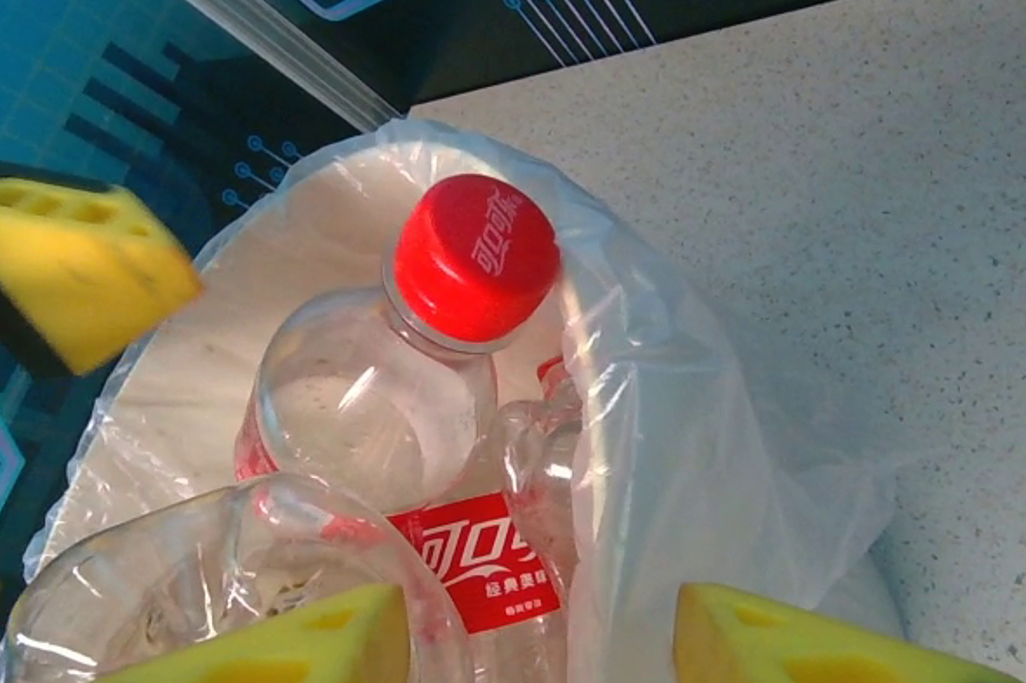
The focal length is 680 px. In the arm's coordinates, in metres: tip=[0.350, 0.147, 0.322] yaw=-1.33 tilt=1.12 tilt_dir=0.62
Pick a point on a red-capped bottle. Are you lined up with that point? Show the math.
Red-capped bottle: pixel (336, 362)
Spot straight below the gripper: (572, 625)
Offset right in the picture ≈ -0.062 m
Offset up in the picture ≈ 0.064 m
Picture right, in the arm's axes = (cos(yaw), sin(yaw)) = (cos(-1.33), sin(-1.33)) = (0.238, -0.971)
Picture up, in the arm's axes = (-sin(yaw), cos(yaw)) = (0.971, 0.238)
Move = offset right · picture right + offset up · picture up = -0.062 · (0.238, -0.971) + 0.064 · (0.971, 0.238) = (0.047, 0.075) m
Target = tip + move = (0.350, 0.147) + (0.047, 0.075) = (0.397, 0.222) m
Distance to move = √(0.047² + 0.075²) = 0.089 m
Lined up (within 0.02 m)? 0.089 ≥ 0.02, so no
